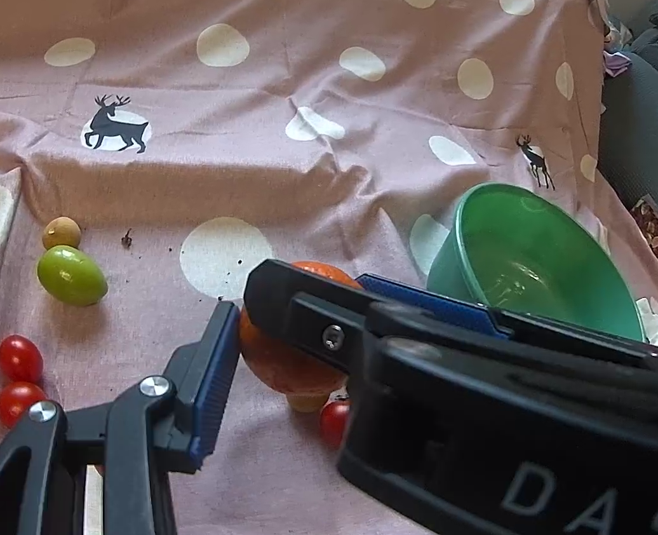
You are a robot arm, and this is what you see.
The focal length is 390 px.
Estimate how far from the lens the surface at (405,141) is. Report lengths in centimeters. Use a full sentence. The surface at (405,141) lies at roughly 44.9 cm from the camera.
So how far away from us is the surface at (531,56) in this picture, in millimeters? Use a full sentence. Relative to the camera, the surface at (531,56) sits at a depth of 528 mm.
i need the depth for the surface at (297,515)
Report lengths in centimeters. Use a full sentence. Looking through the camera, the surface at (297,515) is about 17.8 cm away.
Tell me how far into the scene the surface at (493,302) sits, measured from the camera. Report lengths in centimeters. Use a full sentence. Along the camera's viewing axis, the surface at (493,302) is 32.5 cm out.
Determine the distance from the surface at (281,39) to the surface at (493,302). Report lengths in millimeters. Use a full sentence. In the real scene, the surface at (281,39) and the surface at (493,302) are separated by 405 mm, point to point.
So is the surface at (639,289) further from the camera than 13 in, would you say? yes
